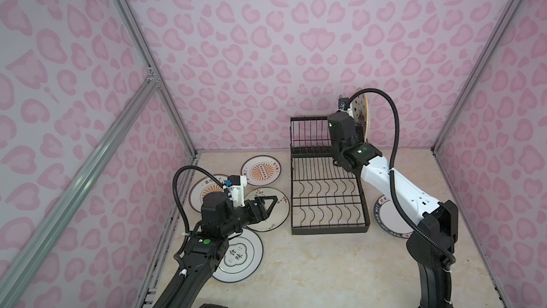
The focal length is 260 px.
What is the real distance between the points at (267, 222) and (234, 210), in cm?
31.5
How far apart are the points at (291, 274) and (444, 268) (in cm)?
47.8
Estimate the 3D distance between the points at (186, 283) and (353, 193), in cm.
71.2
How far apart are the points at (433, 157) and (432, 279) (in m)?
0.780
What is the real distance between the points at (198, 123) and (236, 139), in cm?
17.8
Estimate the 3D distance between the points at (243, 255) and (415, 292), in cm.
58.8
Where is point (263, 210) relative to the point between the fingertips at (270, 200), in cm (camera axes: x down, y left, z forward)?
1.8, 0.6, -8.9
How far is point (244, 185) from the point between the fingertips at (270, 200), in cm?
10.3
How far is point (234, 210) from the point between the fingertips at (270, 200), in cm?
12.9
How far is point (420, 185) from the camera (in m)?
1.097
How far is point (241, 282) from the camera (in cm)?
83.9
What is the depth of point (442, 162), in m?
1.239
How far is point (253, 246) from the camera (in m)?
0.921
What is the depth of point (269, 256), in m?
0.903
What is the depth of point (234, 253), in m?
0.903
